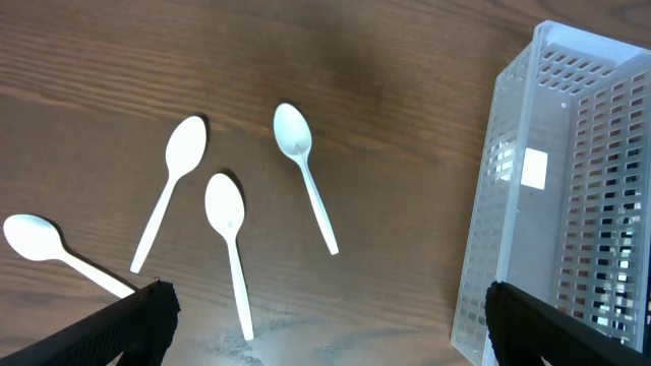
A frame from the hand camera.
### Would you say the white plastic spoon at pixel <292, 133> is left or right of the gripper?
left

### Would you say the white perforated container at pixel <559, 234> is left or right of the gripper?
right

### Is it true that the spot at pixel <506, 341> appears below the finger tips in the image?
yes

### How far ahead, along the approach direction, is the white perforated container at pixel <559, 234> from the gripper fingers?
240 millimetres

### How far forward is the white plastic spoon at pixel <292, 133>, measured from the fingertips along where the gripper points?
275 millimetres

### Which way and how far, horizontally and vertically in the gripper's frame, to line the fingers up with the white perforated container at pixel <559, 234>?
right by 264 millimetres, down by 143 millimetres

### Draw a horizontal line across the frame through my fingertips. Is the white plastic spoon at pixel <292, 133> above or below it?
above

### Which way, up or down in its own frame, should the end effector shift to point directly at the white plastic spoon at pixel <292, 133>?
down

